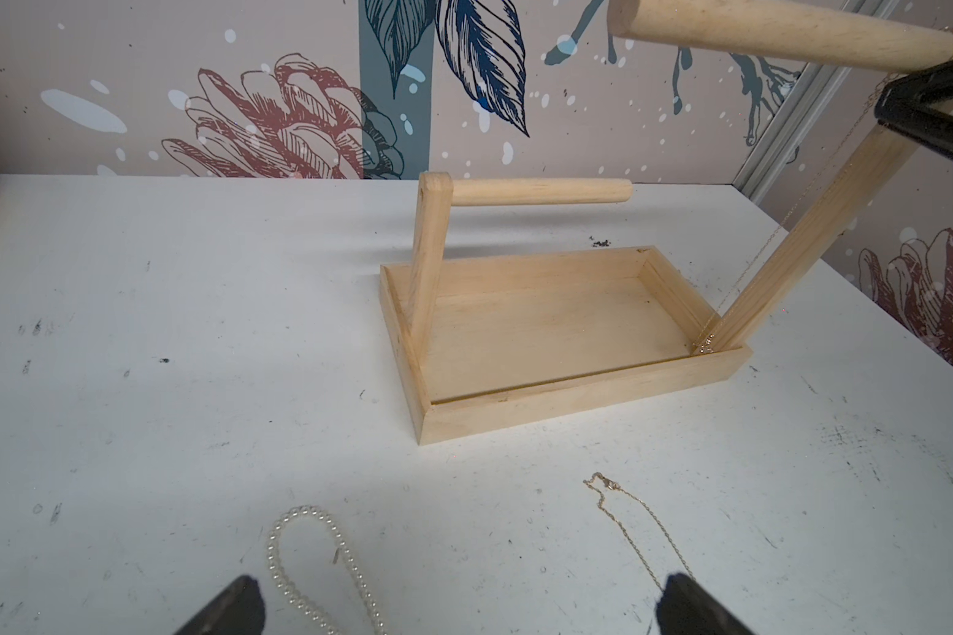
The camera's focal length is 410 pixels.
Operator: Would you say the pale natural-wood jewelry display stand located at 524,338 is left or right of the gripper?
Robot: right
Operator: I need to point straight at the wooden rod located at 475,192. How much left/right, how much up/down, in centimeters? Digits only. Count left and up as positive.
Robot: -1.0, 6.0
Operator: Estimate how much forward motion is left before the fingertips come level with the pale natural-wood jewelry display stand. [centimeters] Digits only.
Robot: 28.5
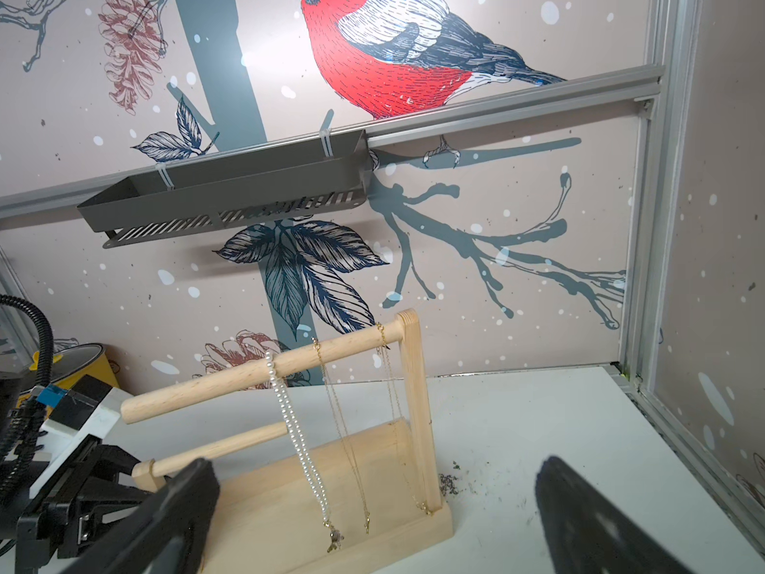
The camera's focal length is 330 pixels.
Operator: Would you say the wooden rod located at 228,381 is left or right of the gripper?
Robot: left
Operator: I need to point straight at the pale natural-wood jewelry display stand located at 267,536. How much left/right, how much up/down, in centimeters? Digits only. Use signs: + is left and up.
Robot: 13.3, -33.8
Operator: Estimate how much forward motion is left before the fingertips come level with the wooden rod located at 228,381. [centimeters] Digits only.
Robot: 13.4
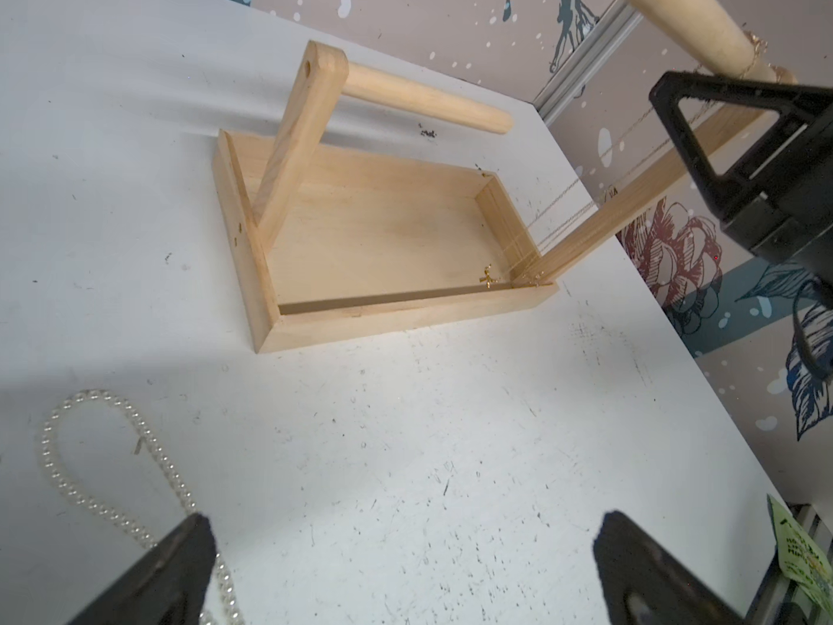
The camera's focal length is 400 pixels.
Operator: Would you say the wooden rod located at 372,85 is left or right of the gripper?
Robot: left
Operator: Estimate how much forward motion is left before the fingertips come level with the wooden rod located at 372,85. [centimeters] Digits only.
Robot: 16.1
